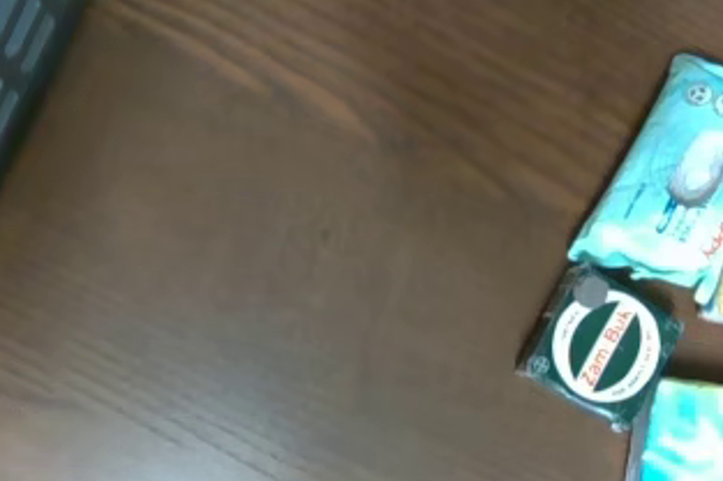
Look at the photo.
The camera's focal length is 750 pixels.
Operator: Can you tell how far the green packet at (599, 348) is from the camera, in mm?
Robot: 377 mm
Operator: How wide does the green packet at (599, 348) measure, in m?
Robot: 0.067 m
